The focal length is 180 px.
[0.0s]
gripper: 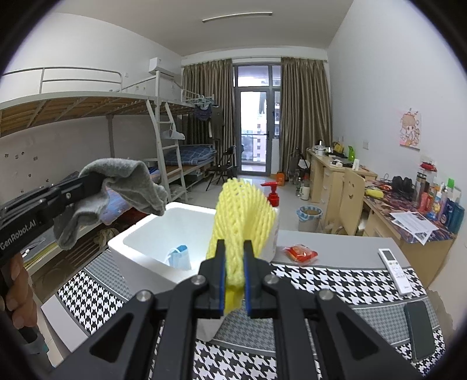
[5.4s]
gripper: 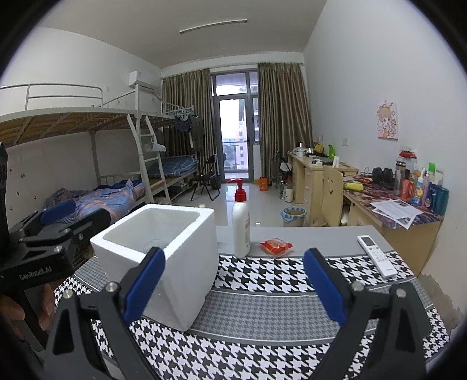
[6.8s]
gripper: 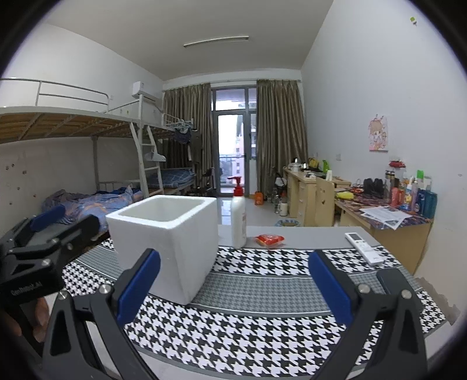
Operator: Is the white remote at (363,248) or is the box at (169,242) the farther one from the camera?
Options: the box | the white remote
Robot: the white remote
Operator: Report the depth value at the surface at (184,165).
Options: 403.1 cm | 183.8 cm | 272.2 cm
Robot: 403.1 cm
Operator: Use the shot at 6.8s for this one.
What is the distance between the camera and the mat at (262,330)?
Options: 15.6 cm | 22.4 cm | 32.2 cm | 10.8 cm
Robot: 22.4 cm
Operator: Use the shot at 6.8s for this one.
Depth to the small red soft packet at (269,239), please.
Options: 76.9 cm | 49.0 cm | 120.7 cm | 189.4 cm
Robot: 49.0 cm
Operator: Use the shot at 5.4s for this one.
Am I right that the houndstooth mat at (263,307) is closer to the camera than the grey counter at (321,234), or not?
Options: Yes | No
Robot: Yes
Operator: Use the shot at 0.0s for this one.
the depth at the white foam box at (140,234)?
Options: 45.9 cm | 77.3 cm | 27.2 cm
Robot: 27.2 cm
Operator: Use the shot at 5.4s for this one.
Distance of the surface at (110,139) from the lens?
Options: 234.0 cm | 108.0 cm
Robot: 234.0 cm
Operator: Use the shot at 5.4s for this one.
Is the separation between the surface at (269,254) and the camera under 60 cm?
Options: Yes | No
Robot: Yes
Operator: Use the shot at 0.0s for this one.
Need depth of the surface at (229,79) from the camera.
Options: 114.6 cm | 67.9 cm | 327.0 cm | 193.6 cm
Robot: 327.0 cm
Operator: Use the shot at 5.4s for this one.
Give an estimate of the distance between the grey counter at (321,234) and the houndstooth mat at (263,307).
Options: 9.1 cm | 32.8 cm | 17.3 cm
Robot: 32.8 cm
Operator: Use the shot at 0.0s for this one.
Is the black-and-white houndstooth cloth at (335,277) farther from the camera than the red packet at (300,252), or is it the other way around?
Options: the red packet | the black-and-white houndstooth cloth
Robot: the red packet
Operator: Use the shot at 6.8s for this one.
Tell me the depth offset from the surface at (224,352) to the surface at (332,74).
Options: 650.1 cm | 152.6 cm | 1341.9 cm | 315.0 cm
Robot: 152.6 cm
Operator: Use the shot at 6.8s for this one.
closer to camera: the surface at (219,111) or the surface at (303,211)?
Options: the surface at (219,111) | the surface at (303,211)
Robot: the surface at (303,211)
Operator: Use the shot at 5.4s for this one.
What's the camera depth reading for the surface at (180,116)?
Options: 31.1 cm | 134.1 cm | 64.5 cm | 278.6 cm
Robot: 278.6 cm
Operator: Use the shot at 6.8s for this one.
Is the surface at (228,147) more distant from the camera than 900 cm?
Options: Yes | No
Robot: No
